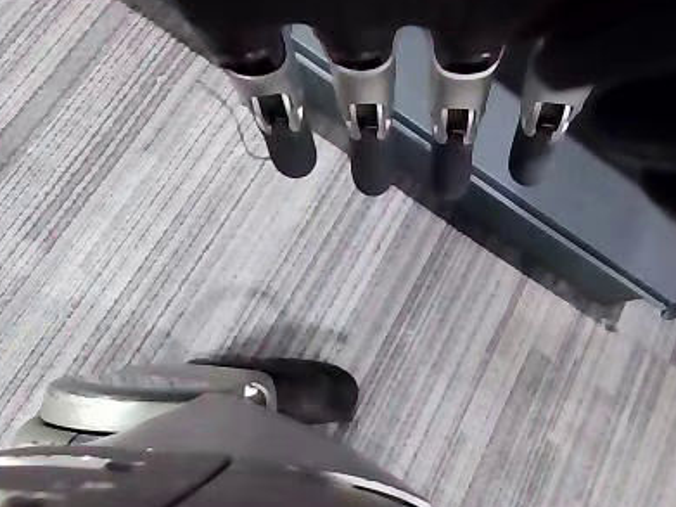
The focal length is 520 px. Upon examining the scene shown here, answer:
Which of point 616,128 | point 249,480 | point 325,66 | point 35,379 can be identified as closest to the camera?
point 616,128

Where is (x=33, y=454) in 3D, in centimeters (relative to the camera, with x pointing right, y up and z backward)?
(-9.0, -6.1, -17.1)

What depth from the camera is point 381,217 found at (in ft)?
2.062

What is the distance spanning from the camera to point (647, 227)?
0.514m

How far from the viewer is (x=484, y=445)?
0.585 metres

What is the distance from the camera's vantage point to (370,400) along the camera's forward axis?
0.582 m

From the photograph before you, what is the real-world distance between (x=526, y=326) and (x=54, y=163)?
1.773 ft

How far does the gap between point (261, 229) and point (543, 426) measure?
40.8 cm

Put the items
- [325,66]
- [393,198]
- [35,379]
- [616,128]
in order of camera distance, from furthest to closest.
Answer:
[393,198]
[35,379]
[325,66]
[616,128]

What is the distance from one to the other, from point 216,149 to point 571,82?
576mm

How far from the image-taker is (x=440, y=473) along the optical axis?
0.573 metres

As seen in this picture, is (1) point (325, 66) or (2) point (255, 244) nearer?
(1) point (325, 66)

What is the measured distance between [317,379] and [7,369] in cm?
28.6

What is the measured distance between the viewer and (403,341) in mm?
601

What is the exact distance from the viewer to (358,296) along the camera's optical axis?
60.5 centimetres

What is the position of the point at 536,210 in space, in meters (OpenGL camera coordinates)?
(0.194, 0.043, -0.497)

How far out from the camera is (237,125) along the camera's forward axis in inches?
24.71

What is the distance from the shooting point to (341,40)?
10.6cm

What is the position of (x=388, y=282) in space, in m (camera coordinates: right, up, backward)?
(0.059, -0.034, -0.613)

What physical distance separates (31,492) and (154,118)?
0.533 meters

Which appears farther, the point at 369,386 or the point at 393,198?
the point at 393,198

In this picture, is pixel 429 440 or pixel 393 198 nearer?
pixel 429 440

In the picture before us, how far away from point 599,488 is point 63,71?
76.1 centimetres
